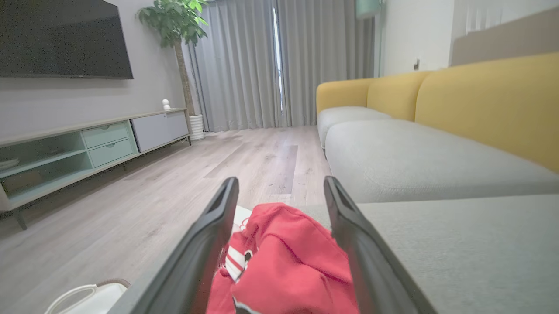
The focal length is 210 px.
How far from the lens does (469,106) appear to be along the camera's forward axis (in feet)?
3.174

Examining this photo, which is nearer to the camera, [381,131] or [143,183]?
[381,131]

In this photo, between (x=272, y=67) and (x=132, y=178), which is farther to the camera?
(x=272, y=67)

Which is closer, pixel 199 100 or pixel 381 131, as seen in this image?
pixel 381 131

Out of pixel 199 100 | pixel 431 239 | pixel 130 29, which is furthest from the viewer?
pixel 199 100

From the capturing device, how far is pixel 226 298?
0.202m

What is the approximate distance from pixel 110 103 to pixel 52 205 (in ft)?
3.583

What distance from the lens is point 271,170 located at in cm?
173.2

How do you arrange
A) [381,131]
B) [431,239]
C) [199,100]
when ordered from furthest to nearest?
[199,100]
[381,131]
[431,239]

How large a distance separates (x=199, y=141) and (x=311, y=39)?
2295mm

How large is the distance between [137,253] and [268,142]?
193.9 centimetres

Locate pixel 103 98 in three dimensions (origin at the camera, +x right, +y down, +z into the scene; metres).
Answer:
(-1.661, -0.646, 1.954)

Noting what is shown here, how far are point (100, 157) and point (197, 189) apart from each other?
2.800 feet

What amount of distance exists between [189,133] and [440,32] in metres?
2.835

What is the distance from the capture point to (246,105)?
11.996 feet

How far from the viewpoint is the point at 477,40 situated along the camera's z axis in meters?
1.271

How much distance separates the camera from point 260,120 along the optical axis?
145.96 inches

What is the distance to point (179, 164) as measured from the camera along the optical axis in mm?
2078

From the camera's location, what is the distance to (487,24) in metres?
1.370

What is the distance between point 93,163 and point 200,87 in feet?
8.122

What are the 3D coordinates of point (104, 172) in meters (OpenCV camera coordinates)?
(-1.725, 0.052, 2.051)

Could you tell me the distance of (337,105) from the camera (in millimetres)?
2683

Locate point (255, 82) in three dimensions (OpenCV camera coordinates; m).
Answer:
(-0.392, -1.398, 3.523)
